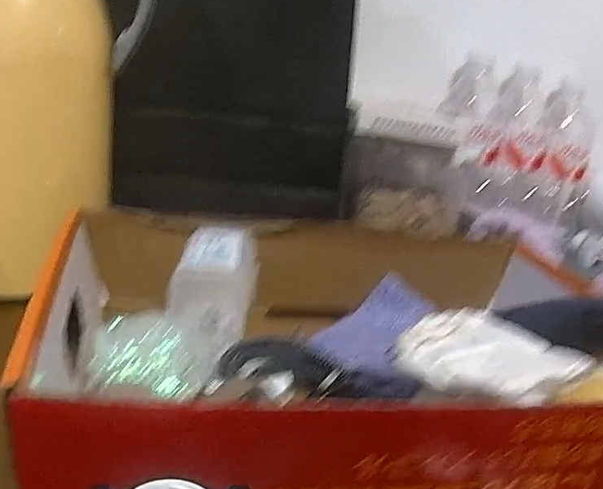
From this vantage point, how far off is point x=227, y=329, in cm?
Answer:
It's about 31.7 cm away.
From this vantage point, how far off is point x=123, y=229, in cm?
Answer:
It's about 37.9 cm away.
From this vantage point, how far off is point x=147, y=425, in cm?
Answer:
It's about 17.6 cm away.
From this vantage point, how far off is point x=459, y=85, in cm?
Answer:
It's about 65.0 cm away.
